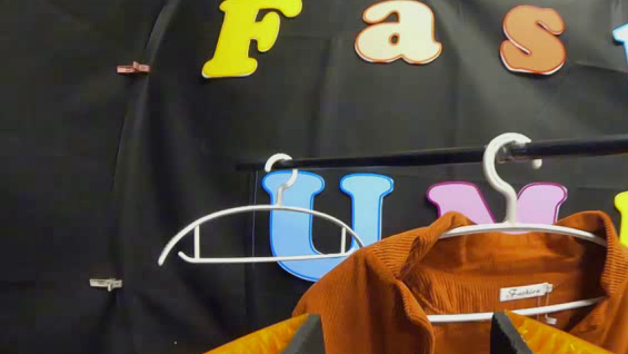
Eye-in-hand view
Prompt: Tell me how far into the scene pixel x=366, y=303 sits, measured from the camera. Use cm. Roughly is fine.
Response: The image puts pixel x=366, y=303 at a depth of 29 cm.

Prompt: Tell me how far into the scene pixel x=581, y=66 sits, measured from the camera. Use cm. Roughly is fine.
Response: The image puts pixel x=581, y=66 at a depth of 73 cm.

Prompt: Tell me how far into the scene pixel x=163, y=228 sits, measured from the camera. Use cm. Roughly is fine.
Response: The image puts pixel x=163, y=228 at a depth of 97 cm.

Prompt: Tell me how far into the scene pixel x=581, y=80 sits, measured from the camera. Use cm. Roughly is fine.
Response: The image puts pixel x=581, y=80 at a depth of 73 cm.

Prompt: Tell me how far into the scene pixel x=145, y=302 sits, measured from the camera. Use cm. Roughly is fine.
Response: The image puts pixel x=145, y=302 at a depth of 95 cm.

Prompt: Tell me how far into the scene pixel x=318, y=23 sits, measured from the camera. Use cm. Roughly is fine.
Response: The image puts pixel x=318, y=23 at a depth of 94 cm.

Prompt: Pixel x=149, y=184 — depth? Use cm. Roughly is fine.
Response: From the viewpoint of this photo, pixel x=149, y=184 is 98 cm away.

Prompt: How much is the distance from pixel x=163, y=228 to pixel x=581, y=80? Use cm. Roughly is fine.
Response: In the real scene, pixel x=163, y=228 and pixel x=581, y=80 are separated by 127 cm, point to point.

